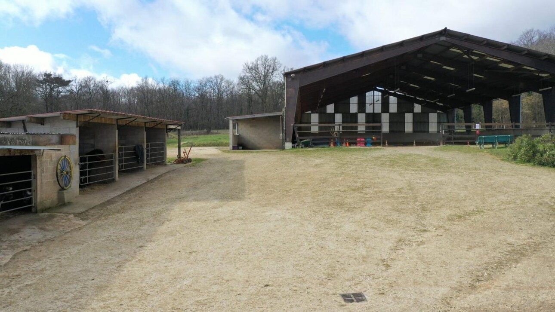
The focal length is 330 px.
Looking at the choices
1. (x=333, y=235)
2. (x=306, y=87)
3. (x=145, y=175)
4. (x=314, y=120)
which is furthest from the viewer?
(x=314, y=120)

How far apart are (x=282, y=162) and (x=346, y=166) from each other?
3147 millimetres

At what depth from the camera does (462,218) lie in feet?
20.1

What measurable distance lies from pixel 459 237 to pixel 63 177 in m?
8.94

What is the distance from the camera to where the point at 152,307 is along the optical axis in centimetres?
334

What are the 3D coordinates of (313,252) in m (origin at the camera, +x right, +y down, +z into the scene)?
(0.52, 1.39, 4.77)

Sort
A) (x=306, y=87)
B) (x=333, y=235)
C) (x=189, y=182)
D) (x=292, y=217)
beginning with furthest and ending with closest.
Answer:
(x=306, y=87) → (x=189, y=182) → (x=292, y=217) → (x=333, y=235)

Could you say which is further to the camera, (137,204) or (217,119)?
(217,119)

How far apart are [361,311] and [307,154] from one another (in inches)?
518

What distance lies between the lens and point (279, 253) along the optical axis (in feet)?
15.7

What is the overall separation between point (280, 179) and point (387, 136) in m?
21.9

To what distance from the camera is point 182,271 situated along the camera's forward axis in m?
4.23

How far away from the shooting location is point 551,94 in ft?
68.5

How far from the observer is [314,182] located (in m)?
9.77

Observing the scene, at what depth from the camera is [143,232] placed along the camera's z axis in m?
6.00

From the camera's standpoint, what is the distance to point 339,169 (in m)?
11.6

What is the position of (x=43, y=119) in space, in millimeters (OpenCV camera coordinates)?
(-6784, -1055, 9625)

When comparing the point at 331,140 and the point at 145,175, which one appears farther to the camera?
the point at 331,140

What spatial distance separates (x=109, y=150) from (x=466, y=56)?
20727 millimetres

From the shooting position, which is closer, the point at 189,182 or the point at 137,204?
the point at 137,204

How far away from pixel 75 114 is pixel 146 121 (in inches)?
172

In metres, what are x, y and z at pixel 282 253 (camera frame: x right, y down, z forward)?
(0.07, 1.40, 4.76)

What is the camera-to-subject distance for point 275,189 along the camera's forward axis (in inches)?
363
